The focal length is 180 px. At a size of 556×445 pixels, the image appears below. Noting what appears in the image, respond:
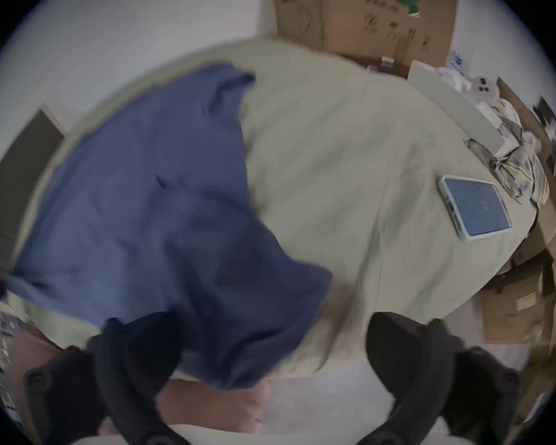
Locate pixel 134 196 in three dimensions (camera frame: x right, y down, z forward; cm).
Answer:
(-14.4, -2.8, 14.6)

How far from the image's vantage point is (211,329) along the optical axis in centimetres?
9.7

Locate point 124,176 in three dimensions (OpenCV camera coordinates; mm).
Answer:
(-178, -57, 159)

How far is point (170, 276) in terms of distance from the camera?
11.0cm

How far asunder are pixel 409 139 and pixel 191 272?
9.86 inches

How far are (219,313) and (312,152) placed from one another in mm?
147

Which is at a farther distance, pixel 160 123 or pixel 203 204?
pixel 160 123

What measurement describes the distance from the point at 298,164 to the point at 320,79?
0.193 m

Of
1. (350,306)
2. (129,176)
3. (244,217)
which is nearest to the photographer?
(350,306)

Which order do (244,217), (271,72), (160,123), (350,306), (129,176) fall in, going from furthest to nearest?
1. (271,72)
2. (160,123)
3. (129,176)
4. (244,217)
5. (350,306)

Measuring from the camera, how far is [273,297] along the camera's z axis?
0.107 m

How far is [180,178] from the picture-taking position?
5.99 inches

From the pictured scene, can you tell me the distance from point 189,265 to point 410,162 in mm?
216

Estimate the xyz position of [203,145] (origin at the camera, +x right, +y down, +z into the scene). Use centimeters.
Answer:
(-7.6, -8.0, 16.9)

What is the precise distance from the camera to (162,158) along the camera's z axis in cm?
16.6

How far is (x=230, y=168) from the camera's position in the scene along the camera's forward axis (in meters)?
0.154

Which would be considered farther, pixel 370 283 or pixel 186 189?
pixel 186 189

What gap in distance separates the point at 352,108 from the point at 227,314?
0.807 feet

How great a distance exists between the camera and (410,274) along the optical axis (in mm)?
106

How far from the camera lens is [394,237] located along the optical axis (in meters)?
0.118

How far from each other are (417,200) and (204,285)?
181mm

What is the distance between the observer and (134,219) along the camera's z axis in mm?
137

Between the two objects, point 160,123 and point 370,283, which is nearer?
point 370,283
